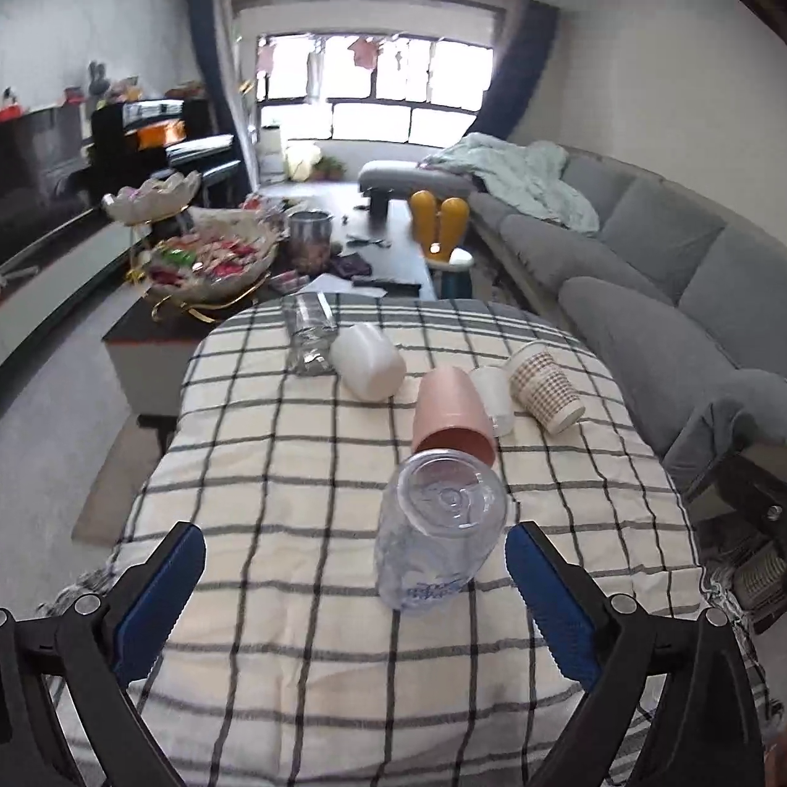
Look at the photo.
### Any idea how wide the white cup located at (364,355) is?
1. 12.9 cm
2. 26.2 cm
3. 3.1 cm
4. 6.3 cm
4. 6.3 cm

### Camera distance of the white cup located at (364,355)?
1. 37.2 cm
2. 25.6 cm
1. 37.2 cm

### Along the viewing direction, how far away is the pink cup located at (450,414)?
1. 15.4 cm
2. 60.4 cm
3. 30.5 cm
3. 30.5 cm

